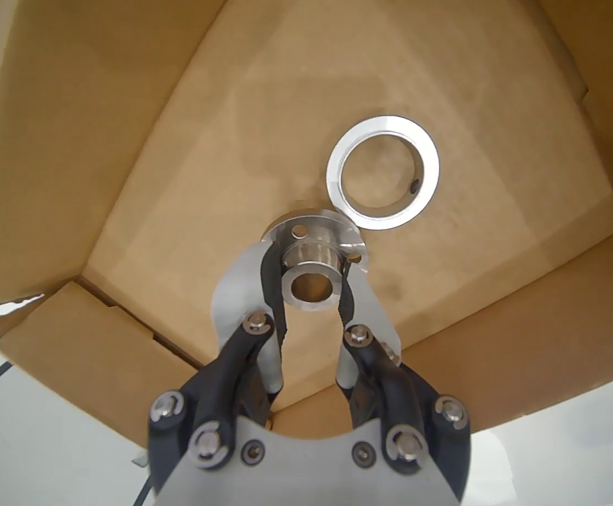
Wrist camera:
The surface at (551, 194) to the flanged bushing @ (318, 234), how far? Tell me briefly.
0.112 m

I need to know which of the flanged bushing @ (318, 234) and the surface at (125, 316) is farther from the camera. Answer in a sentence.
That's the surface at (125, 316).

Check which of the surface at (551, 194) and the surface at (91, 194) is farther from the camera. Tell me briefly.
The surface at (91, 194), by depth.

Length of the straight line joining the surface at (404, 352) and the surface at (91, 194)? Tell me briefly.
Approximately 0.214 m.

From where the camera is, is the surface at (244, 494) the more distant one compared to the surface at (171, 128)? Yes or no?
No

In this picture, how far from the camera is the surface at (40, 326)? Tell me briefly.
0.166 m.

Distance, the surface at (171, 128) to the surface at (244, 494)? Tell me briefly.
Looks like 0.155 m.

